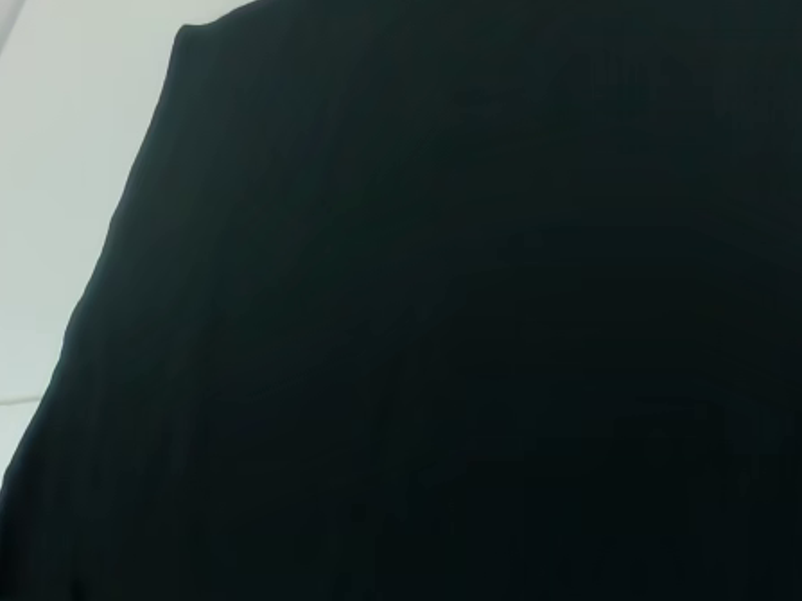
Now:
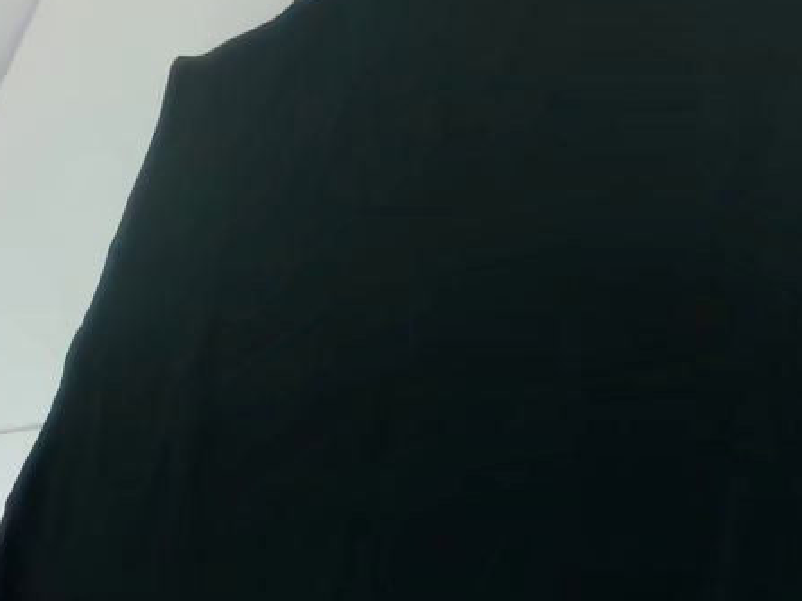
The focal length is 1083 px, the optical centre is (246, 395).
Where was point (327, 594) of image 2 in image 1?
[329, 573]
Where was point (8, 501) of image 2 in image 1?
[6, 473]
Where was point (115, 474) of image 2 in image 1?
[115, 449]
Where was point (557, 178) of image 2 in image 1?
[568, 157]
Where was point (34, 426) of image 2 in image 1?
[34, 398]
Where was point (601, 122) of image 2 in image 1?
[615, 101]
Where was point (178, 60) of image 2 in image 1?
[183, 28]
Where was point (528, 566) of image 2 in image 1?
[533, 547]
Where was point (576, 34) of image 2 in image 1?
[590, 11]
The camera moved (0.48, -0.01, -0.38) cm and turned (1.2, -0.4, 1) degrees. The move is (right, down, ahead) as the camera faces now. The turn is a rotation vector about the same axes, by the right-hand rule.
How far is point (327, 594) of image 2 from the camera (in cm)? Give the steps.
Match in image 1: (329, 573)
Lens distortion: small
Without the rotation = (329, 573) rotated by (-1.2, 0.4, -1) degrees = (340, 595)
Disparity in x = 340 - 327 = 13 px
Pixels from centre = 340 - 246 = 94 px
Depth = (focal length · move right - pixels from centre · move ahead) / disparity = (1083 · 0.48 - 94 · (-0.38)) / 13 = (519.84 - (-35.72)) / 13 = 555.56 / 13 = 42.7 cm
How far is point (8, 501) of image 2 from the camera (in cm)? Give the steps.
Match in image 1: (6, 473)
Lens distortion: small
Without the rotation = (6, 473) rotated by (-1.2, 0.4, -1) degrees = (15, 500)
Disparity in x = 15 - 8 = 7 px, too small to triangulate
Depth by eye ≈ 60.1 cm
